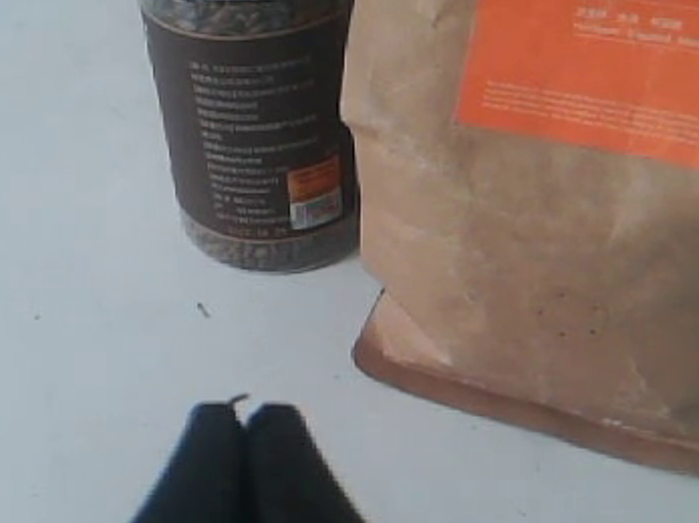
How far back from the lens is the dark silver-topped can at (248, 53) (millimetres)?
267 mm.
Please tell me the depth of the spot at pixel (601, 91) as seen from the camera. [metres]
0.220 m.
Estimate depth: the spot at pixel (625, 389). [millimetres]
259 mm.
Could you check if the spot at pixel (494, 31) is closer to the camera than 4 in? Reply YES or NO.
NO.
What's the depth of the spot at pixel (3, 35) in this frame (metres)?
0.456 m.
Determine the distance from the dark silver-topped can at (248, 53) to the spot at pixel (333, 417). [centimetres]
10.5 cm.
